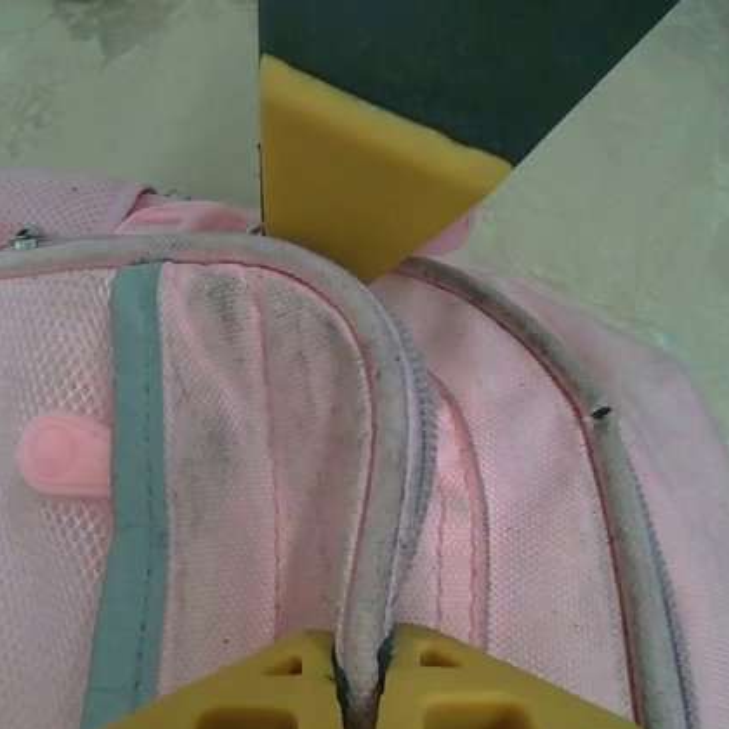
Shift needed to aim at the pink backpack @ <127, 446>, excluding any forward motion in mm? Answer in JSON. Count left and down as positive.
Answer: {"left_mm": 39, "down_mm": -19}
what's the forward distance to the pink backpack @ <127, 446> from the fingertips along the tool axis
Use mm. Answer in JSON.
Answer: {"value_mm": 29}
